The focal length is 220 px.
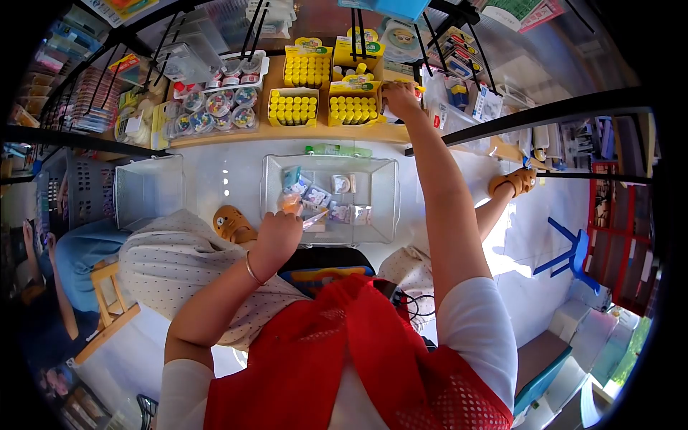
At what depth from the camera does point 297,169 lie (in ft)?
2.152

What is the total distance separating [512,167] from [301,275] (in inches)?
41.37

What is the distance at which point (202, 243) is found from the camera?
39.5 cm

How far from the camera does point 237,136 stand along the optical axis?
0.575 metres

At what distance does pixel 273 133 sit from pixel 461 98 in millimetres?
656

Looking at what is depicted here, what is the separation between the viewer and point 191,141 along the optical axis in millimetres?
550

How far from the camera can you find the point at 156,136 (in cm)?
51.3

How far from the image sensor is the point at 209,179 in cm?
64.9

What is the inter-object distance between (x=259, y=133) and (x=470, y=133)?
1.833 ft

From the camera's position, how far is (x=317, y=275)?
1.677 feet

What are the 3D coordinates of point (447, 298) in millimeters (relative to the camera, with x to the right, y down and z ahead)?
(132, 94, 212)

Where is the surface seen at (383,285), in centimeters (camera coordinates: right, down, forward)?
(10.8, 14.8, 43.8)

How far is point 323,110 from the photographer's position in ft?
1.881

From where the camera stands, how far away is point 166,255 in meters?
0.307

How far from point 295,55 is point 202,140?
0.364 meters

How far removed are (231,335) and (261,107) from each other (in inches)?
23.02

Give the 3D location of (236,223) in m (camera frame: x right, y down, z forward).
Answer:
(-0.291, 0.026, 0.638)
